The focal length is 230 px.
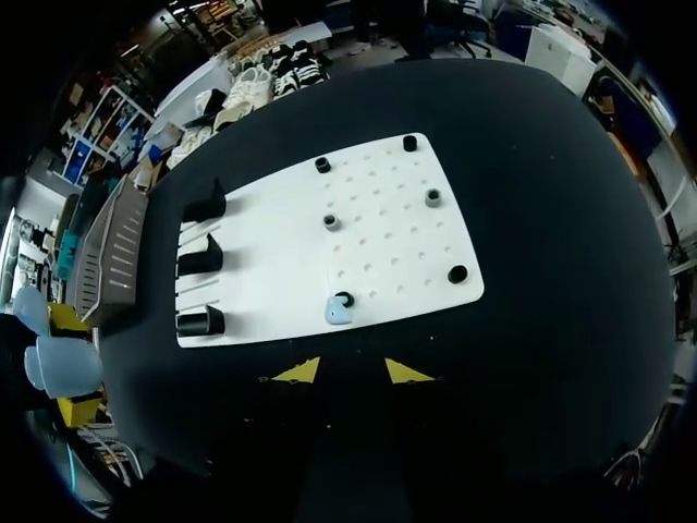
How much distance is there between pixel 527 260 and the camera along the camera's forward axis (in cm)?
14.6

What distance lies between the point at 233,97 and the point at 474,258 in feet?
3.031

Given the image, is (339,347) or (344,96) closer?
(339,347)

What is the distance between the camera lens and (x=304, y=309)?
0.557ft

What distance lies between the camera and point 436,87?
0.205 m

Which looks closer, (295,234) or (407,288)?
(407,288)

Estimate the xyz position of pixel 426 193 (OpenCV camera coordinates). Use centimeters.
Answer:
(5.4, -5.9, 15.6)

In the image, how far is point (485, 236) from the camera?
0.518 ft

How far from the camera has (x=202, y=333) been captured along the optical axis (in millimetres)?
162

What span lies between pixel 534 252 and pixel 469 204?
69 mm

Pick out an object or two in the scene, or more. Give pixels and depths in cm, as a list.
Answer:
- white board (381, 218): 17.1 cm
- loose blue earbud (339, 312): 12.8 cm

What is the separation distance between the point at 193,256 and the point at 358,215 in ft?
0.517

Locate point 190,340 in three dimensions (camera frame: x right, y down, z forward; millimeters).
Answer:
(-173, 71, 191)

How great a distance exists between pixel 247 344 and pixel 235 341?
0.011m

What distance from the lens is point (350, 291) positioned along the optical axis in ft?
0.541

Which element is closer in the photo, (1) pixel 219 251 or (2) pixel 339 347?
(2) pixel 339 347

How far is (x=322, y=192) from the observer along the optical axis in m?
0.188

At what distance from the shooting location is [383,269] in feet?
0.535
